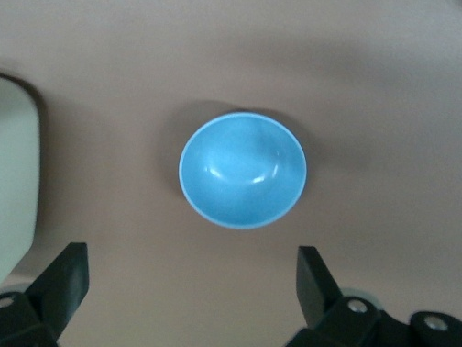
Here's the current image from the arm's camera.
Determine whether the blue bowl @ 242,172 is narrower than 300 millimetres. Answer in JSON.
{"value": true}
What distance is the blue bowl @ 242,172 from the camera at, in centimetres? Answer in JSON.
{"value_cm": 42.2}
